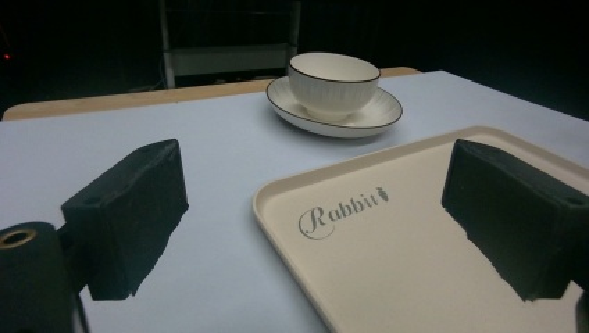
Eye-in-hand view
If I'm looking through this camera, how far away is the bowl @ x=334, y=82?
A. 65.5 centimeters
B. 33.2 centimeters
B
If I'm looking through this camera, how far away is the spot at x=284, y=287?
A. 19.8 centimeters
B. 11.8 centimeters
A
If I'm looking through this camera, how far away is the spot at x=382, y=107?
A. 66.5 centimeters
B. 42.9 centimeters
B
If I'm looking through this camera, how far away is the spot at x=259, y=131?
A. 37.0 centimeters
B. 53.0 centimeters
A
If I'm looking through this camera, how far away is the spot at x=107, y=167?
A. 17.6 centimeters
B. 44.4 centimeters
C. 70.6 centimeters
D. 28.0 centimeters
D
